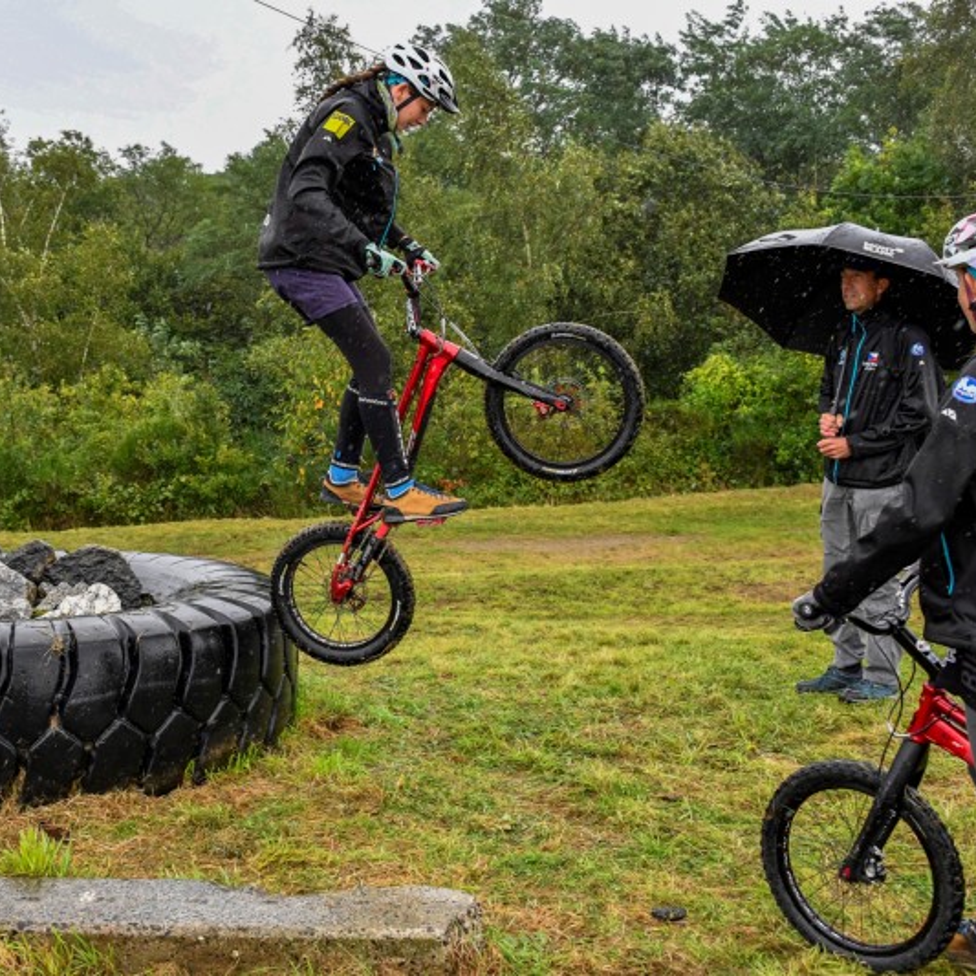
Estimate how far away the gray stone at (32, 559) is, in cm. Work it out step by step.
Edge pixels: (4, 554), (42, 580)
Physical span ≈ 26.4 cm
Span in pixels = √((42 − 4)² + (580 − 554)²) = 46 px
Focal length ≈ 1190 px
Depth = focal length × physical span / span in pixels = 1190 × 26.4 / 46 = 683.0 cm
